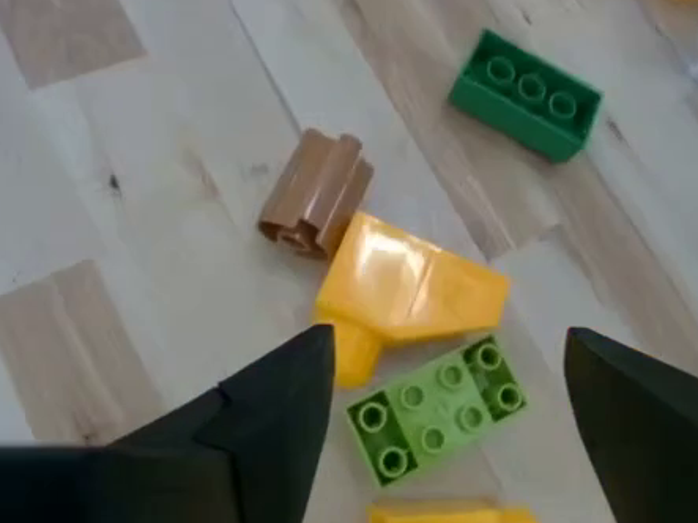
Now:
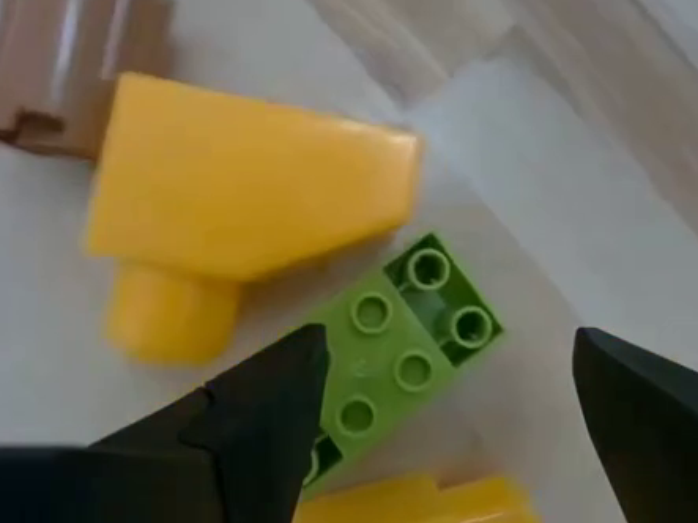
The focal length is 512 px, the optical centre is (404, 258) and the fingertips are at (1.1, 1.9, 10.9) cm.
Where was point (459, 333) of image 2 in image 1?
[501, 399]
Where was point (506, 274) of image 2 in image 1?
[532, 371]
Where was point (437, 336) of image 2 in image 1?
[485, 400]
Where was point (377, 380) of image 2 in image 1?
[449, 418]
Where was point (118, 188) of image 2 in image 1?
[343, 271]
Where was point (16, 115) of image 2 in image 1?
[297, 222]
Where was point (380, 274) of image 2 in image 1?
[459, 354]
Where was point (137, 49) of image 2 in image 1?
[353, 196]
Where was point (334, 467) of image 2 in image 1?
[412, 471]
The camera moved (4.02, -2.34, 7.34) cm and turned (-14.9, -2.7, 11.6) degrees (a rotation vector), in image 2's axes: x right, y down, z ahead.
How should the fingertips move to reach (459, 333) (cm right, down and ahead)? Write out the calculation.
Same point in image 1: (501, 399)
Lens distortion: small
Without the rotation = (501, 399) rotated by (14.9, 2.7, -11.6) degrees = (535, 240)
Disparity in y = 240 - 333 = -93 px
Pixels from centre = 240 - 258 = -18 px
Depth = (focal length × move down - pixels from centre × move ahead) / disparity = (512 × (-2.34) - (-18) × 7.34) / (-93) = (-1198.08 - (-132.12)) / (-93) = -1065.96 / (-93) = 11.5 cm
Right of the camera = (x - centre x) × depth / focal length = (459 - 404) × 11.5 / 512 = 1.2 cm
Down from the camera = (y - centre y) × depth / focal length = (333 - 258) × 11.5 / 512 = 1.7 cm
From the fingertips = (right, down, depth) - fingertips = (1.2, 1.7, 11.5) - (1.1, 1.9, 10.9) = (0.1, -0.2, 0.6) cm
If I closed now, would that point be between the fingertips? maybe
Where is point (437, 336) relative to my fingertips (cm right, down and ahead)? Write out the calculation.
Same point in image 1: (485, 400)
Lens distortion: small
Without the rotation = (485, 400) rotated by (14.9, 2.7, -11.6) degrees = (520, 244)
Disparity in y = 244 - 336 = -92 px
Pixels from centre = 244 - 258 = -14 px
Depth = (focal length × move down - pixels from centre × move ahead) / disparity = (512 × (-2.34) - (-14) × 7.34) / (-92) = (-1198.08 - (-102.76)) / (-92) = -1095.32 / (-92) = 11.9 cm
Right of the camera = (x - centre x) × depth / focal length = (437 - 404) × 11.9 / 512 = 0.8 cm
Down from the camera = (y - centre y) × depth / focal length = (336 - 258) × 11.9 / 512 = 1.8 cm
From the fingertips = (right, down, depth) - fingertips = (0.8, 1.8, 11.9) - (1.1, 1.9, 10.9) = (-0.3, -0.1, 1.0) cm
If I closed now, would that point be between the fingertips? maybe
